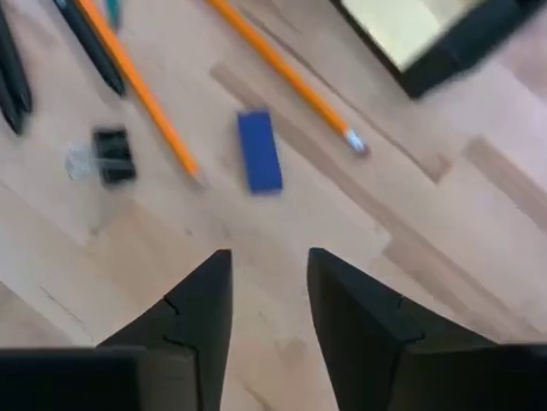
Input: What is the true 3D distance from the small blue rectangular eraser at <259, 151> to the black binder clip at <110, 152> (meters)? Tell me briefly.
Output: Roughly 0.088 metres.
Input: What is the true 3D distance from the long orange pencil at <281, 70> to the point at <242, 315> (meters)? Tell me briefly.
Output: Roughly 0.152 metres.
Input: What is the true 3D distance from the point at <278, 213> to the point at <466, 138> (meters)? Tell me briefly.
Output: Roughly 0.131 metres.
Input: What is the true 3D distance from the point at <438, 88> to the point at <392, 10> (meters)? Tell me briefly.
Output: Roughly 0.057 metres.
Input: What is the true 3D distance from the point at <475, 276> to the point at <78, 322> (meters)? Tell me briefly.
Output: Roughly 0.250 metres.
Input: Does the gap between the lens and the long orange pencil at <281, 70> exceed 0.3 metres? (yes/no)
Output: no
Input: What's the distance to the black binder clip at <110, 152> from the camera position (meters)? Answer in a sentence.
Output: The camera is 0.221 metres from the black binder clip at <110, 152>.
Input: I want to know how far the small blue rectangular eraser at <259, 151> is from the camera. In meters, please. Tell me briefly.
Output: 0.232 metres or so.
